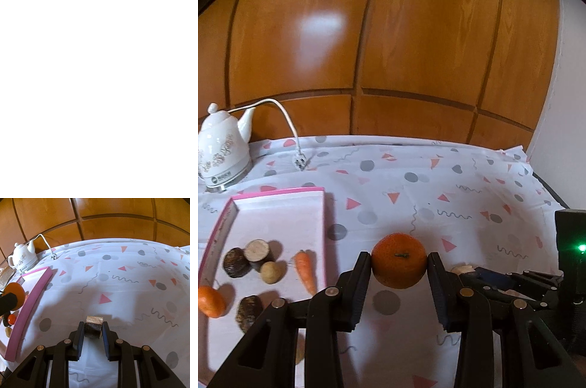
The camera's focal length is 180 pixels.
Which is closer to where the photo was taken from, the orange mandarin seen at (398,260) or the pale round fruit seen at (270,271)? The orange mandarin
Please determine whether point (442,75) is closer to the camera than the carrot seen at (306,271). No
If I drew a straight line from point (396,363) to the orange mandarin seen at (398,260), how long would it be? 12.6 centimetres
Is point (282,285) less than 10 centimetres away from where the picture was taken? No
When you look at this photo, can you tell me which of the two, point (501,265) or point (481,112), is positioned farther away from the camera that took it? Point (481,112)
